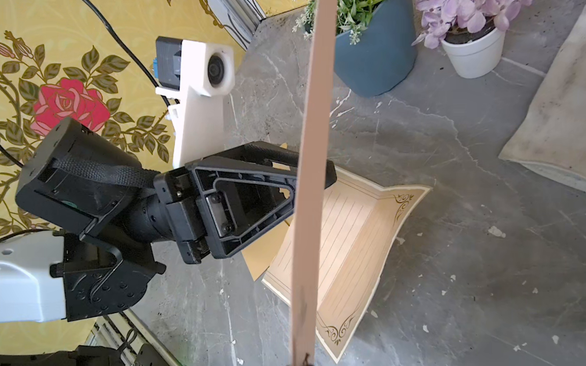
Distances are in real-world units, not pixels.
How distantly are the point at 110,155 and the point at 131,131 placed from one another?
48.5 centimetres

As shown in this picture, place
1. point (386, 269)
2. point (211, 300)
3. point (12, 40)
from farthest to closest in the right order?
point (12, 40) > point (211, 300) > point (386, 269)

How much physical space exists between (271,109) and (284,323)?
0.383 metres

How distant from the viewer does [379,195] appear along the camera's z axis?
1.239 ft

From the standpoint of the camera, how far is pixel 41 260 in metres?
0.233

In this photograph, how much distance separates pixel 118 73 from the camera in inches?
24.54

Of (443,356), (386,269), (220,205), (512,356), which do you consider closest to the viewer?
(220,205)

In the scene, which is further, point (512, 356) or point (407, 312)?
point (407, 312)

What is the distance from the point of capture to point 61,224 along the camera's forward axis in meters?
0.217

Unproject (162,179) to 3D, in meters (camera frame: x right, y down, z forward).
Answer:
(-0.089, -0.001, 0.205)

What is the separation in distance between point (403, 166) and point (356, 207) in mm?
75

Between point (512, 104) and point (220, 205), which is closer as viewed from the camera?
point (220, 205)

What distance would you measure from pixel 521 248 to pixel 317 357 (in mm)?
234

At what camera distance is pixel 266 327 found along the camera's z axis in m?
0.384

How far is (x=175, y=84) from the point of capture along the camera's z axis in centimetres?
21.5

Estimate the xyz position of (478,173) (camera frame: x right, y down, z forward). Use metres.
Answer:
(0.203, -0.008, 0.326)

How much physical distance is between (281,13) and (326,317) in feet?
2.239

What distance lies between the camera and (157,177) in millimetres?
209

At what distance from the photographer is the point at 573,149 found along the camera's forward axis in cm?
28.2

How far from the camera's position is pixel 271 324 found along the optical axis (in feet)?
1.252

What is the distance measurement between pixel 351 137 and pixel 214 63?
0.931 feet

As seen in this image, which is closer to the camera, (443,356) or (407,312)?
(443,356)

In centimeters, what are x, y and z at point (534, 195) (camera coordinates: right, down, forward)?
(23.5, 1.2, 28.8)
